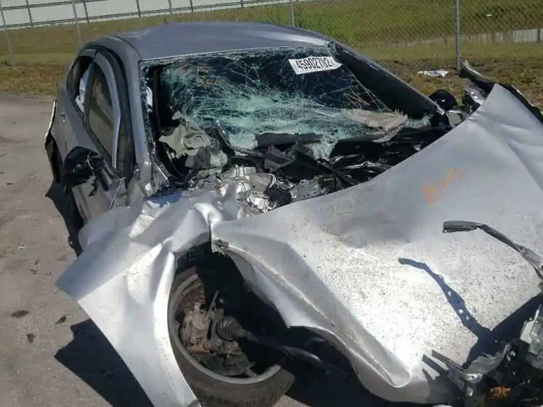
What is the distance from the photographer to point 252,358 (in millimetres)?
3102

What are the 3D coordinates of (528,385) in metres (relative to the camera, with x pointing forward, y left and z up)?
(2.37, -0.90, -0.64)

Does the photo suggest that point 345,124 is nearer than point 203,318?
No

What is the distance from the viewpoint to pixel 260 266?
8.97 feet

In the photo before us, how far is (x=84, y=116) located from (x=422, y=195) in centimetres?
286

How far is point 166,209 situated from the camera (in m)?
2.99

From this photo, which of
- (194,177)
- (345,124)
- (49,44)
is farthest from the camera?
(49,44)

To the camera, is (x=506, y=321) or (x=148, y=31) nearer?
(x=506, y=321)

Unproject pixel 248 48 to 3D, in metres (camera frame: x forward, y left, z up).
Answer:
(4.42, 0.15, 0.99)

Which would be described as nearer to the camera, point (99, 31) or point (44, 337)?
point (44, 337)

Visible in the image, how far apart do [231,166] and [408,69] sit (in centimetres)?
881

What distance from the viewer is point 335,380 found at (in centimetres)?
328

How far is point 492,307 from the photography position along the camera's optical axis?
8.93 ft

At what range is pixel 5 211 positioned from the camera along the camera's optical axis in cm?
653

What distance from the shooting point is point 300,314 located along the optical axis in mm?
2631

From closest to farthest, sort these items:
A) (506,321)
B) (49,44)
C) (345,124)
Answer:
(506,321) < (345,124) < (49,44)

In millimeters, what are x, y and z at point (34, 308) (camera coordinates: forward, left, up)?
(4594, 1539, -684)

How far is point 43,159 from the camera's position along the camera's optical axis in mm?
8190

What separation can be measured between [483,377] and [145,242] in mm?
1431

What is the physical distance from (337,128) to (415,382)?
1.94 m

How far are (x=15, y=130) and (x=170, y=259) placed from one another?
777 centimetres

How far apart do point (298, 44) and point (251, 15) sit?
18213 millimetres

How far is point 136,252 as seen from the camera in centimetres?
285
